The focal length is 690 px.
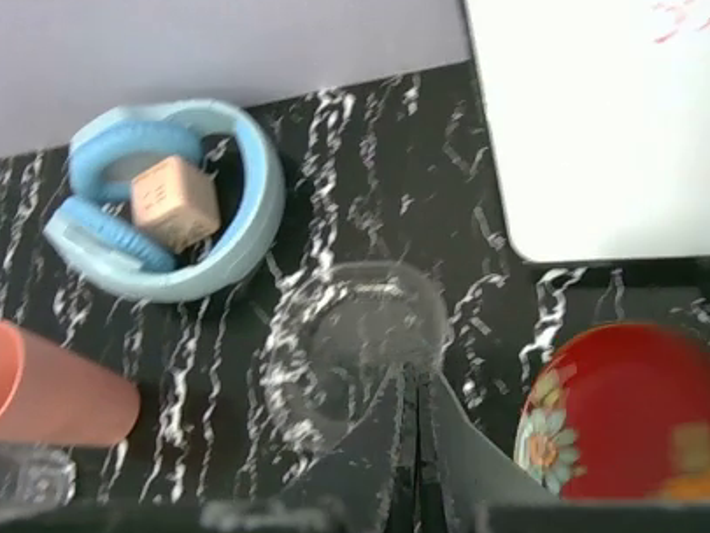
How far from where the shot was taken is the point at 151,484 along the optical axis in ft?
1.89

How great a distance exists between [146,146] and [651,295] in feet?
1.45

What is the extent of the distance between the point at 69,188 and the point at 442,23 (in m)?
0.46

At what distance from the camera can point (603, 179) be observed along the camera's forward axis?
41.2cm

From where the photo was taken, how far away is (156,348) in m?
0.63

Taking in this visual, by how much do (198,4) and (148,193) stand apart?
0.541 feet

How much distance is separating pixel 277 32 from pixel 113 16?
0.14 metres

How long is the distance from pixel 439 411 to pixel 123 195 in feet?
1.96

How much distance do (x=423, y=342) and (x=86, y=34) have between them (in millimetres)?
407

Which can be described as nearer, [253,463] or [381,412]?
[381,412]

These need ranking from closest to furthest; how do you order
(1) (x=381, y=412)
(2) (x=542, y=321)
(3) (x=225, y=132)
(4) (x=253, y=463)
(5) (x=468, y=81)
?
(1) (x=381, y=412) → (2) (x=542, y=321) → (4) (x=253, y=463) → (5) (x=468, y=81) → (3) (x=225, y=132)

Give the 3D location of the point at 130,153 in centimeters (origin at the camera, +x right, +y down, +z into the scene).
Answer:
(-19.7, -10.0, 63.4)

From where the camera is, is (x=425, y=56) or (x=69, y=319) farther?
(x=69, y=319)

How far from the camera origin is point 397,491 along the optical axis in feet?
0.27

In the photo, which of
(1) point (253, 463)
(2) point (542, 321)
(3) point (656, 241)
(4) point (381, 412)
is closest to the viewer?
(4) point (381, 412)

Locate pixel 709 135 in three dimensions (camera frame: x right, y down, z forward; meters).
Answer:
(0.201, -0.074, 0.372)

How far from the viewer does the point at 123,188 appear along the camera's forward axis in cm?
65.5

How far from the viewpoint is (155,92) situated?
70.3cm

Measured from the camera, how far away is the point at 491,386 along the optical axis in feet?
1.52

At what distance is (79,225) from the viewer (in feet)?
1.94

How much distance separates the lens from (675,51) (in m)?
0.36

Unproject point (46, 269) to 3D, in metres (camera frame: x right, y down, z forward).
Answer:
(-0.320, 0.004, 0.750)
